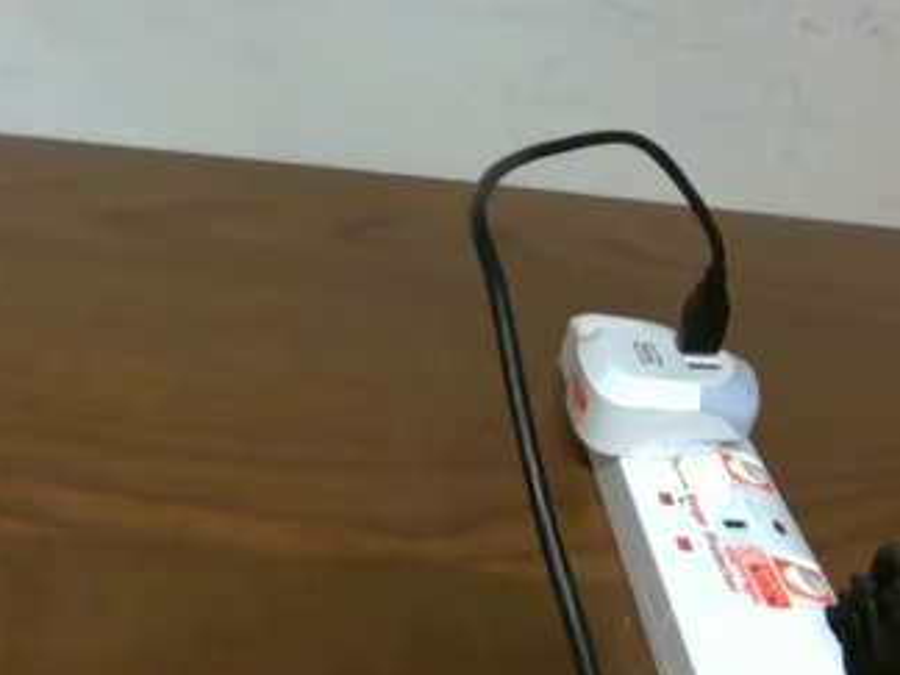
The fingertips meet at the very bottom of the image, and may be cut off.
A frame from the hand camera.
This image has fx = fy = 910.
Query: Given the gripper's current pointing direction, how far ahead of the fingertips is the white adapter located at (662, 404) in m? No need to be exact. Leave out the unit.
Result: 0.23
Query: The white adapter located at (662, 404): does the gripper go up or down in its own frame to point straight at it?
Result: down
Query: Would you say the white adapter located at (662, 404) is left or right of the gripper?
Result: right
